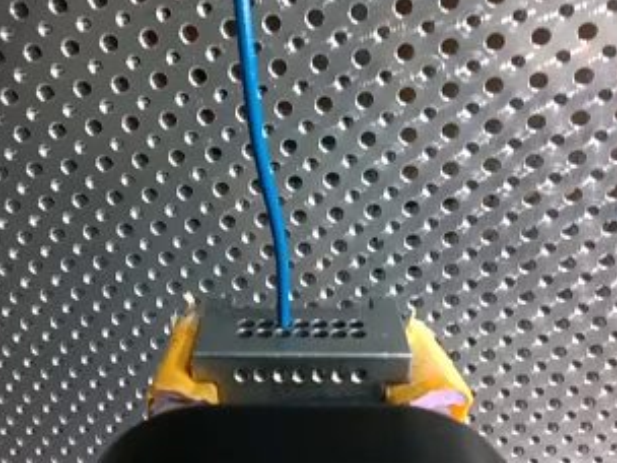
Q: Say the depth of the connector at (303, 344). [centimeters] Tell me briefly.
A: Looks like 12.1 centimetres.
Q: depth of the surface at (157, 41)
[centimeters] Tell me briefly.
A: Looks like 29.8 centimetres.
Q: I'd like to know the distance between the surface at (546, 403) and the connector at (303, 344). [centimeters] Tell me briefly.
A: approx 30.8 centimetres
